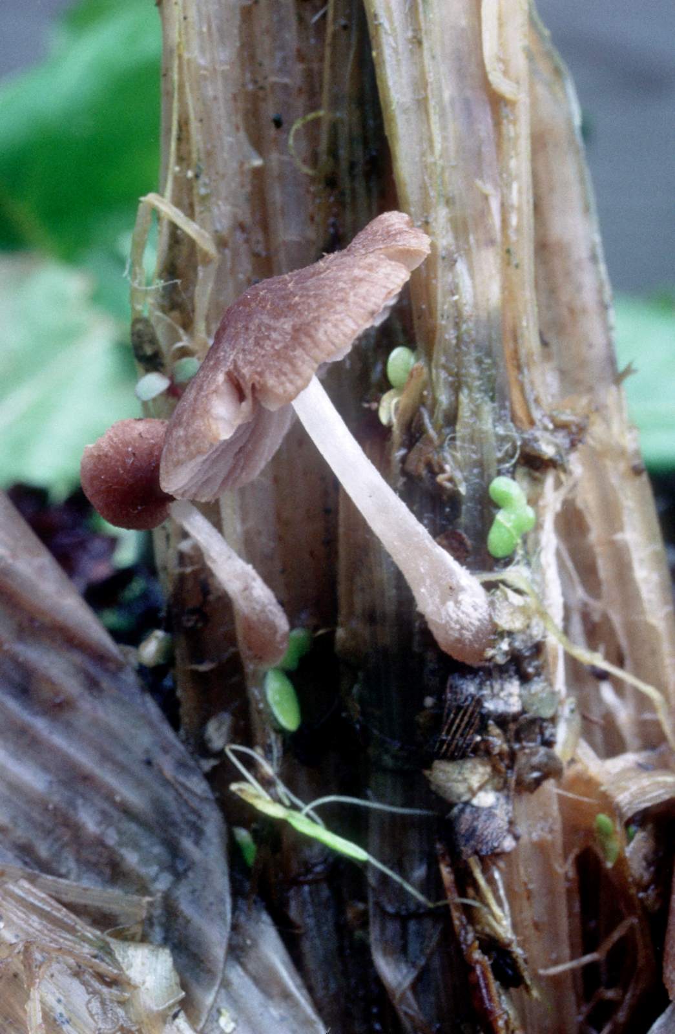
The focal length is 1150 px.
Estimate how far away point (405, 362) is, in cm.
7.4
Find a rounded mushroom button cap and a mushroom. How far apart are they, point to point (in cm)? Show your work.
Rounded mushroom button cap: pixel (127, 475), depth ~ 6.9 cm
Mushroom: pixel (287, 382), depth ~ 5.9 cm
Gap across the image ~ 1.1 cm
Depth gap = 6.9 - 5.9 = 1.0 cm
Distance = sqrt(gap across the image**2 + depth gap**2) = sqrt(1.1**2 + 1.0**2) = 1.5 cm
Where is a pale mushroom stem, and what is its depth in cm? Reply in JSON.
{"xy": [402, 537], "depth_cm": 6.9}
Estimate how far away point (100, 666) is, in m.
0.08
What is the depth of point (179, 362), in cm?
7.7
